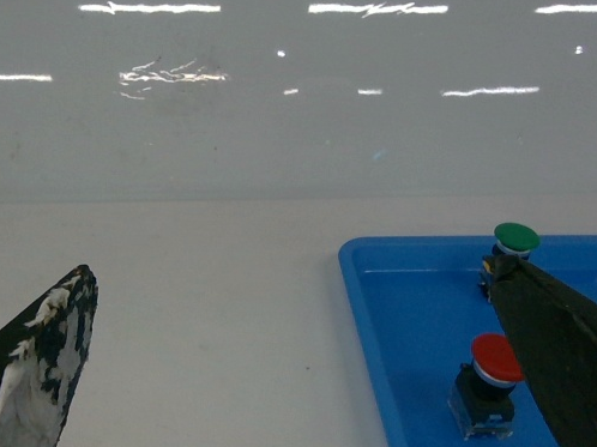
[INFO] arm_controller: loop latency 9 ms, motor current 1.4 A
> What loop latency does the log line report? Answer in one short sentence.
The loop latency is 9 ms.
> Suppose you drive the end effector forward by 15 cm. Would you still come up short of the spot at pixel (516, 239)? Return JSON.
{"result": true}
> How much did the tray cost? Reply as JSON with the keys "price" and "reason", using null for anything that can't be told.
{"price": null, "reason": "The photo doesn't show what the tray cost."}
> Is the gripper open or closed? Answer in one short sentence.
The gripper is open.
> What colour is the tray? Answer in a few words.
Bright blue.
